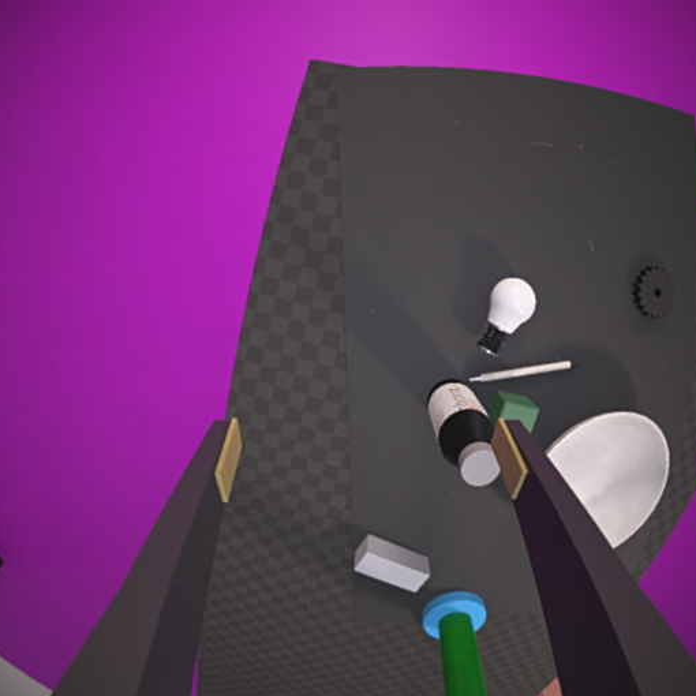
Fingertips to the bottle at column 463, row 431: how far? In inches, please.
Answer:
Measured from the fingertips, the bottle at column 463, row 431 is 8.0 inches away.
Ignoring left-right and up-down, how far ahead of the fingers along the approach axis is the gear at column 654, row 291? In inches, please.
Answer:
The along-axis distance from the fingertips to the gear at column 654, row 291 works out to 10.1 inches.
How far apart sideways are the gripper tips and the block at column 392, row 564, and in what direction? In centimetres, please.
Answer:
The arm's lateral step to align the jaws with the block at column 392, row 564 is 5.6 centimetres right.
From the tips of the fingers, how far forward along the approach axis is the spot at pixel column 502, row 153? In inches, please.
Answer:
Measured along the approach axis, the fingertips are short of the spot at pixel column 502, row 153 by 12.2 inches.
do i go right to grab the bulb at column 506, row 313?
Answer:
yes
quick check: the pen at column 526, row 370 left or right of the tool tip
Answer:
Compared with the jaws, the pen at column 526, row 370 is off to the right.
